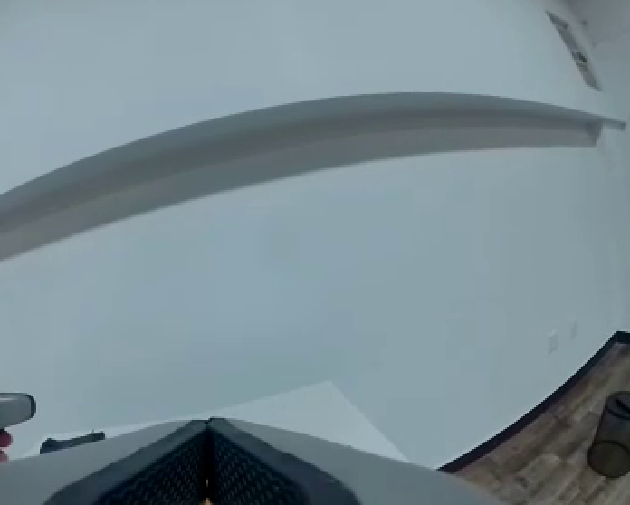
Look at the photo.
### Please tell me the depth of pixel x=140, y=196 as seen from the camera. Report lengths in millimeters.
728 mm

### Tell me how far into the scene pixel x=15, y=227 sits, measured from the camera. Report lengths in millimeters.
567 mm

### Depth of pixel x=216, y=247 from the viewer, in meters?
0.794 m

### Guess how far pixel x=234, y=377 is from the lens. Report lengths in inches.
31.0 in

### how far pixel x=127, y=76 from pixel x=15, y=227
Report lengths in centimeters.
64.9 cm

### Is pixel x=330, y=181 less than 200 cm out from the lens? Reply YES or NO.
YES

